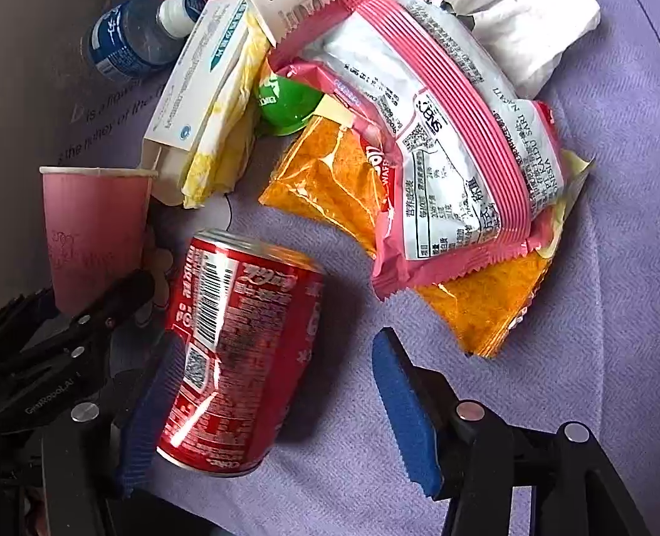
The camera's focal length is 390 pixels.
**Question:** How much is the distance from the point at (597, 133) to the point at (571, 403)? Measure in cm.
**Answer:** 11.0 cm

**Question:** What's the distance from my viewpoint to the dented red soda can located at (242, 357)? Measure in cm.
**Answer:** 12.6 cm

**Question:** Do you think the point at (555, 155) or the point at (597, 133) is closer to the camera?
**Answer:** The point at (555, 155)

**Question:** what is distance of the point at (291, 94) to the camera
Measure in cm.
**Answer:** 16.7 cm

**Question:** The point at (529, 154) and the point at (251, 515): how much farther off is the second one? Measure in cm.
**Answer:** 6.8 cm

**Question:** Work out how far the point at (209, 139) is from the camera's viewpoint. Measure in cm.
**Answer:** 17.2 cm

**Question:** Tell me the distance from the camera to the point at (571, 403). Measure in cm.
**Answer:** 12.3 cm

